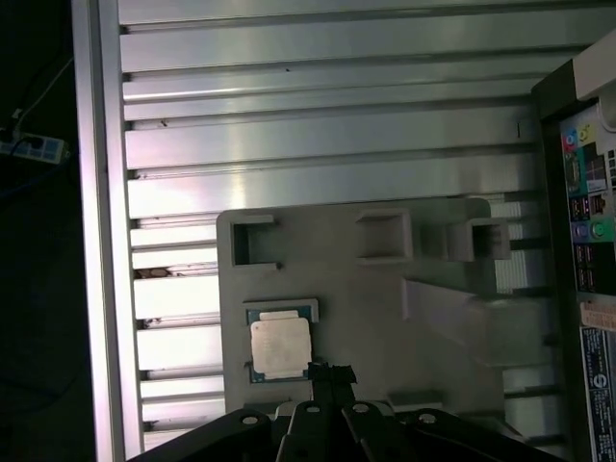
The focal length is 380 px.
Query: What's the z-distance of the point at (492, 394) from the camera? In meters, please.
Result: 0.296 meters.
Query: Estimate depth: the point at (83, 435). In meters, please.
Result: 1.082 meters.
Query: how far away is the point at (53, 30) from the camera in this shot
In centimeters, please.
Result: 111.8 centimeters.
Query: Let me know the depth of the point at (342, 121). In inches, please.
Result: 12.1 inches.
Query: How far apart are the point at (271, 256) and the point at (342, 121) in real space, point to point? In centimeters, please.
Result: 12.2 centimeters.
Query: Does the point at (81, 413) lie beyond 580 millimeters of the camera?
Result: Yes.
